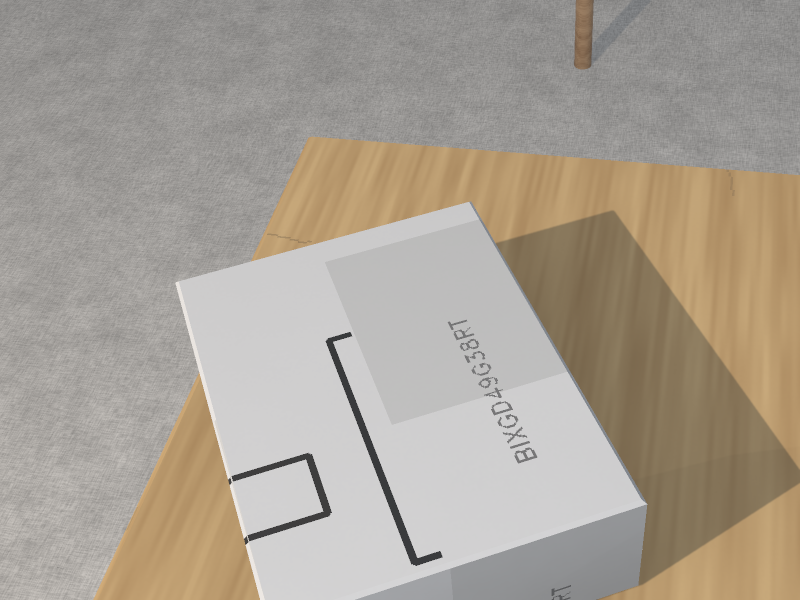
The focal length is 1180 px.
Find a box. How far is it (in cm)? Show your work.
Pixel: (407, 424)
Edges: (229, 483), (578, 388)
Span in the image = sqrt((578 - 229)^2 + (483 - 388)^2) = 362 px
Actual span: about 6.9 cm
Distance from the camera = focal length * actual span / span in the image = 1180 * 6.9 / 362 = 22.5 cm
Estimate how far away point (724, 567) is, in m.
0.230
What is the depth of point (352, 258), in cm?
26.0
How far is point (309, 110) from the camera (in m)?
1.900
